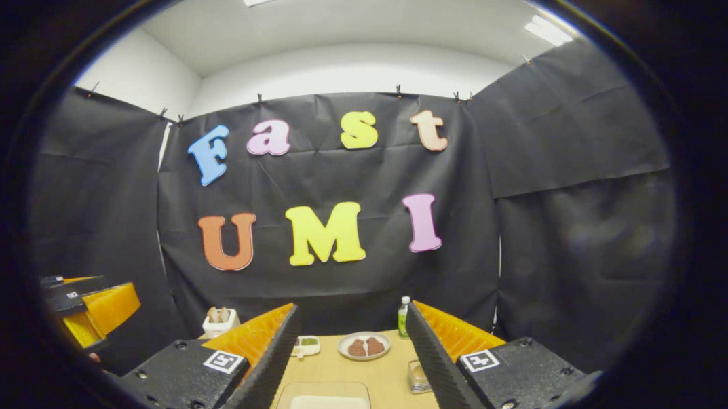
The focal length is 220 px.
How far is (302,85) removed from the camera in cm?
141.3

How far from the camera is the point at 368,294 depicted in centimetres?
92.7

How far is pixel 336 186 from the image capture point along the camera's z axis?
1042 mm

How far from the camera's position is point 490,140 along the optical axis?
1084 millimetres

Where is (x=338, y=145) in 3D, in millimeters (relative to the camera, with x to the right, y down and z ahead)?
(-127, -347, 1081)

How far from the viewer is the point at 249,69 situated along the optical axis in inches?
57.12

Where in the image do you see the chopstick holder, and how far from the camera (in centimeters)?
(416, 376), 37.0 centimeters

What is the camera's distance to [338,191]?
3.410ft

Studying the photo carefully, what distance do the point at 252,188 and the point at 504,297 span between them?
1.486 meters

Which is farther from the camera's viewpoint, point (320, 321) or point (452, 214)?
point (452, 214)

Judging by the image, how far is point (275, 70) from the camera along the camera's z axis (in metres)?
1.455

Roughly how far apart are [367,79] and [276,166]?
45.59 inches

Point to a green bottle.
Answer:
(404, 308)

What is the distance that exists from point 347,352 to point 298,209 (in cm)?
74.2

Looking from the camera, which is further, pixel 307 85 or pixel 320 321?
pixel 307 85

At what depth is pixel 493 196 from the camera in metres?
1.081

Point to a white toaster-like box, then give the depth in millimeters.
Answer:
[220,321], 572 millimeters

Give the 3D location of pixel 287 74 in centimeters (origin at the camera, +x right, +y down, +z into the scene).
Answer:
(-60.7, -127.9, 144.4)

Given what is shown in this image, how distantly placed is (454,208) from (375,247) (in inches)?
18.74

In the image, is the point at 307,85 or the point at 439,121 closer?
the point at 439,121
